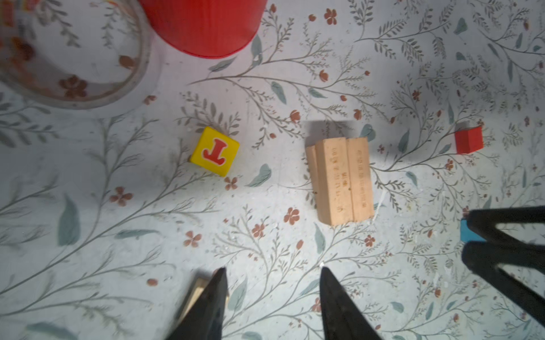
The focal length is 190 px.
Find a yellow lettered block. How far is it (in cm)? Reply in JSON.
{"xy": [215, 152], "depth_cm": 15.1}
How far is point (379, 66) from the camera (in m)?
0.226
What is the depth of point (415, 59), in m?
0.244
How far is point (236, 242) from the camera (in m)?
0.177
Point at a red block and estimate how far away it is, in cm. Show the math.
Pixel: (469, 140)
Edge pixels: (467, 128), (471, 152)
Apparent size = √((471 - 467)² + (152 - 128)²) = 24 px
Actual size ≈ 3.1 cm
Depth = focal length × actual size / apparent size = 190 × 3.1 / 24 = 24.5 cm
